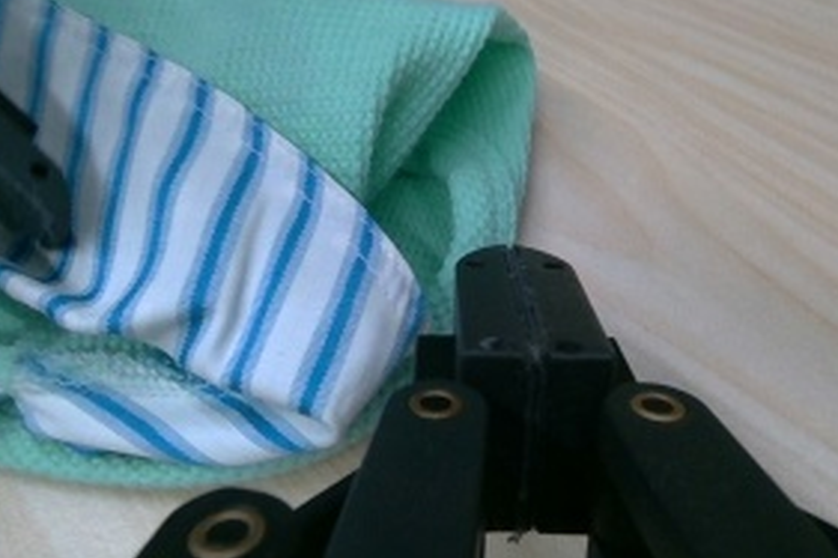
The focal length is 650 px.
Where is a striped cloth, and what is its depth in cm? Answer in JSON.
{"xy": [231, 293], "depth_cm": 11.7}
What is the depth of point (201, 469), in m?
0.124
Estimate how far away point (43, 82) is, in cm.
13.5
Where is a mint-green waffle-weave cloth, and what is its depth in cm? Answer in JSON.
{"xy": [386, 76], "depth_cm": 12.7}
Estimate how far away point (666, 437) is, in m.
0.063
